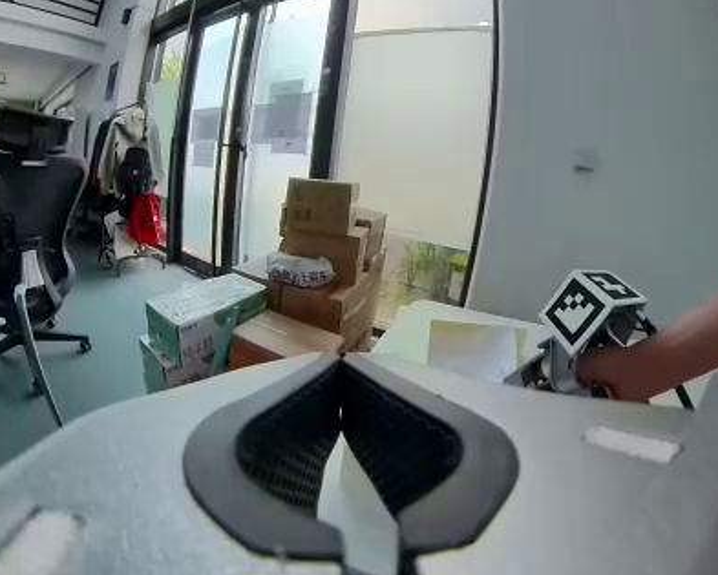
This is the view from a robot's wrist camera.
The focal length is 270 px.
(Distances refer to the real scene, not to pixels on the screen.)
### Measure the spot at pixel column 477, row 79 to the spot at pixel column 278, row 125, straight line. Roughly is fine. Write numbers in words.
four feet

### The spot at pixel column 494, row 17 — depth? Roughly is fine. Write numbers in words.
three feet

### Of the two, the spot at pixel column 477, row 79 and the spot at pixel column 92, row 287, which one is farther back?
the spot at pixel column 92, row 287

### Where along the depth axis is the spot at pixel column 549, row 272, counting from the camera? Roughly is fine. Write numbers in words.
three feet

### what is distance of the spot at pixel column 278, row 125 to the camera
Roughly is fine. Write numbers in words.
five feet

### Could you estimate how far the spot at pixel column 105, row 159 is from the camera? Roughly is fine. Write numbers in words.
five feet

